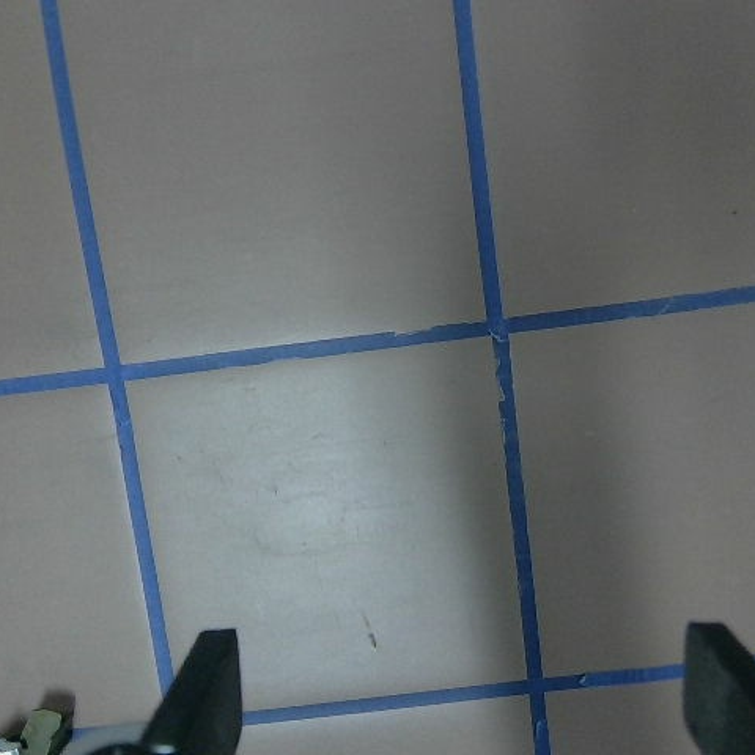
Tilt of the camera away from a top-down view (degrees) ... 8 deg
